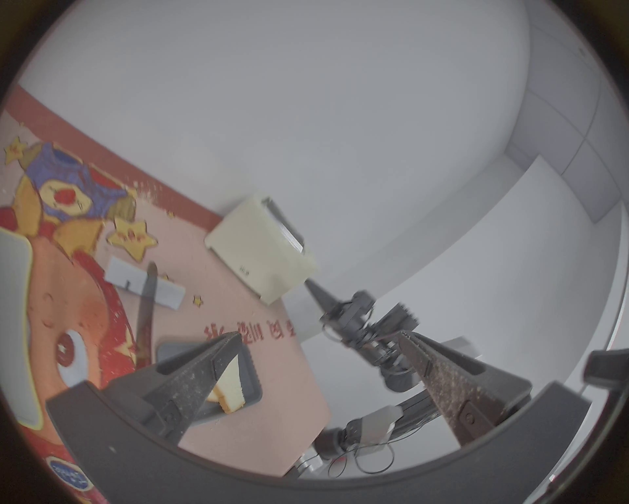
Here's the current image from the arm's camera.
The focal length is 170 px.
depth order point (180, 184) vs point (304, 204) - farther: point (304, 204)
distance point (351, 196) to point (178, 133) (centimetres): 53.8
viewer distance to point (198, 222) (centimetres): 40.6
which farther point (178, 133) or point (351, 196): point (351, 196)
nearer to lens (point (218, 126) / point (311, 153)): point (218, 126)
